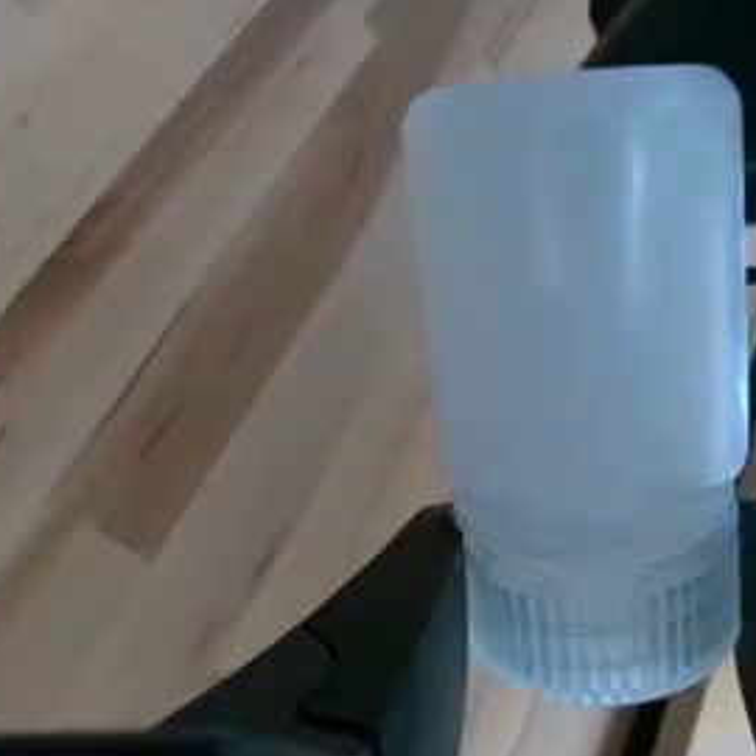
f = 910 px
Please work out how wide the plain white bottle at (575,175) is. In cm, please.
3.3 centimetres
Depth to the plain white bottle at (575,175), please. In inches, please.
3.3 inches
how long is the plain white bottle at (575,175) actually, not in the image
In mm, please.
64 millimetres
